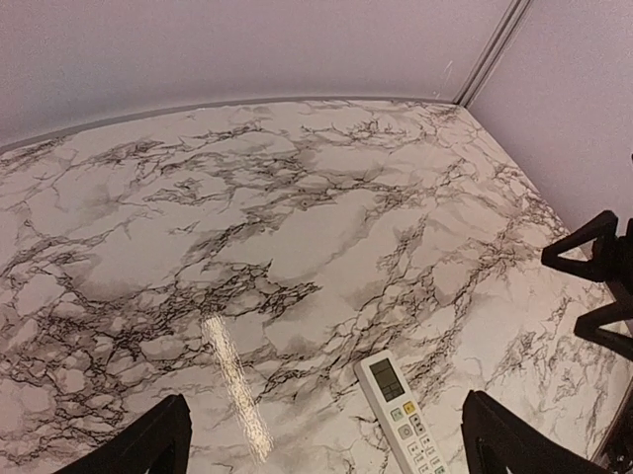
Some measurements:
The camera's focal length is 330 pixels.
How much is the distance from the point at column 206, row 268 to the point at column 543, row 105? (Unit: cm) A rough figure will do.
73 cm
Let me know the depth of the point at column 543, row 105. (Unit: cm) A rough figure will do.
58 cm
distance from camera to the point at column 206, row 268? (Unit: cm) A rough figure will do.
32 cm
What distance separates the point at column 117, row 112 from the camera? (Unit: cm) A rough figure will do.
41 cm
